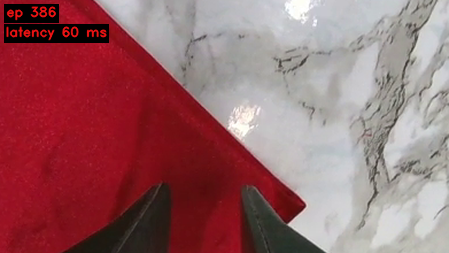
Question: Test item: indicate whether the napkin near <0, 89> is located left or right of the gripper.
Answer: left

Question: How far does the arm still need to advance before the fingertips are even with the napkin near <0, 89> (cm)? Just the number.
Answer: 3.3

